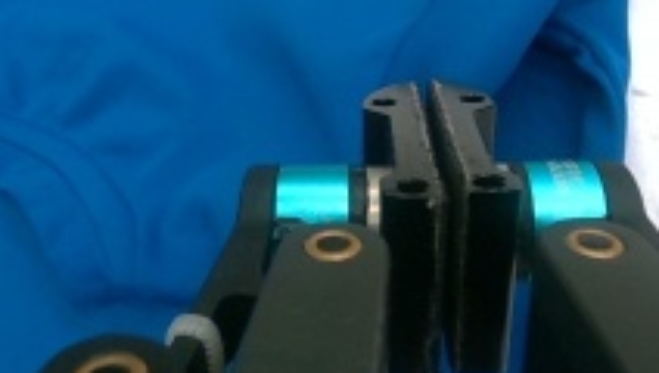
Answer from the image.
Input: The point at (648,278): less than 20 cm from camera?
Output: Yes
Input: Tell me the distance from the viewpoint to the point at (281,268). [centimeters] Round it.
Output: 7 cm
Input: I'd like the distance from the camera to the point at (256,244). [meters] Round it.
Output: 0.08 m
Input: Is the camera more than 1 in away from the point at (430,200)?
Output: Yes
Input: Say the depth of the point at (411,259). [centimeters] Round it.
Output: 9 cm
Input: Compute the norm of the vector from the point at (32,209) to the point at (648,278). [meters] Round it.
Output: 0.16 m
